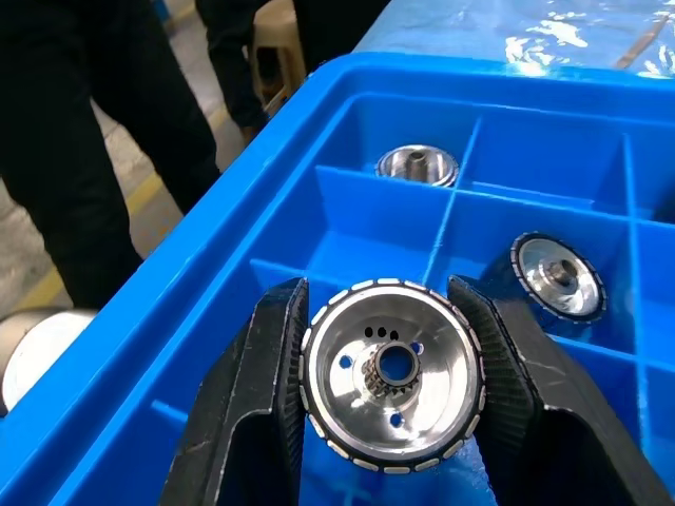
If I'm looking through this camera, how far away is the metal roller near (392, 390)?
3.0 inches
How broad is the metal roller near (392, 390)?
1.3 inches
